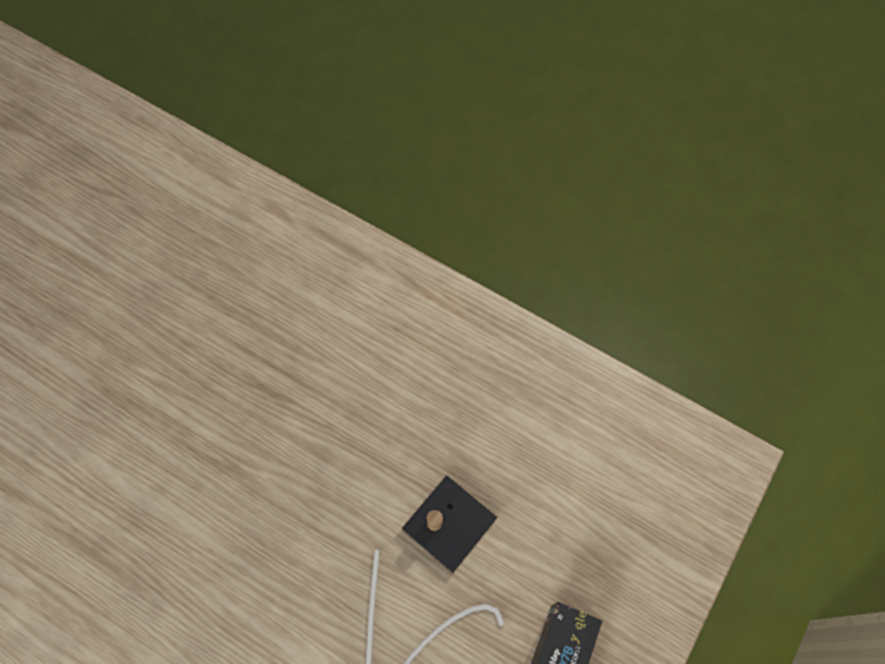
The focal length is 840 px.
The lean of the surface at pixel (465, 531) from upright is 90 deg.
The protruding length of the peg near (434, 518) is 3.1cm.
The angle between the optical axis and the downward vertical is 22 deg.
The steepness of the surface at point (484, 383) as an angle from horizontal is 0 deg.
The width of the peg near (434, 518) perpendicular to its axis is 1.6cm.
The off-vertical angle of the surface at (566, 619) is 90 deg.
